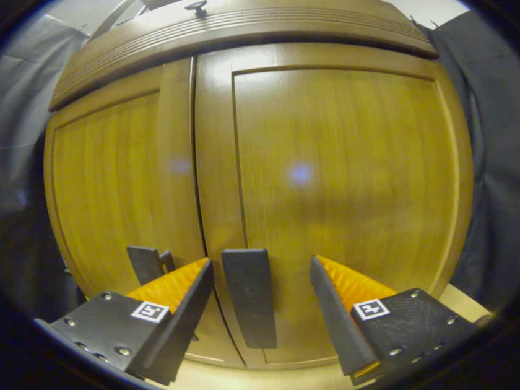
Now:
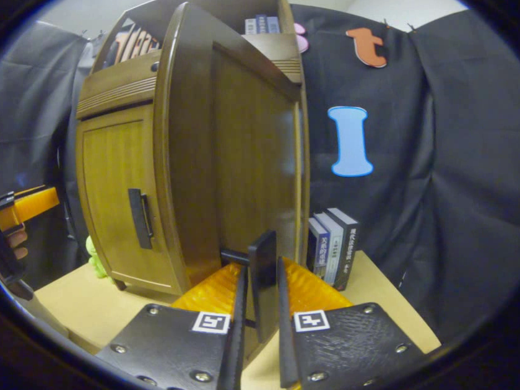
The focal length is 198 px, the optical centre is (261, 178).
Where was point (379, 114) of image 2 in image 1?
hidden
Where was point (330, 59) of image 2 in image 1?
hidden
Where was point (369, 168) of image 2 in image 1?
hidden
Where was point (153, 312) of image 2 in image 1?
on the gripper
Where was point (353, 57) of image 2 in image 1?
hidden
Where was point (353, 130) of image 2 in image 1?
hidden
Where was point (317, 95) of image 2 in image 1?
hidden
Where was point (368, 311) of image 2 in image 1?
on the gripper
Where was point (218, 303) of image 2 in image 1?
on the gripper
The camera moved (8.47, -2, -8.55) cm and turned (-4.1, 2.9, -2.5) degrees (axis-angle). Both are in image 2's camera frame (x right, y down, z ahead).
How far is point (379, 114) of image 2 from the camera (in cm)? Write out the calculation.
Same point in image 1: hidden, so can't triangulate
Depth ≈ 62.1 cm
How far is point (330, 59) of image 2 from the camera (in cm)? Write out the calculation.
Same point in image 1: hidden, so can't triangulate
Depth ≈ 63.7 cm
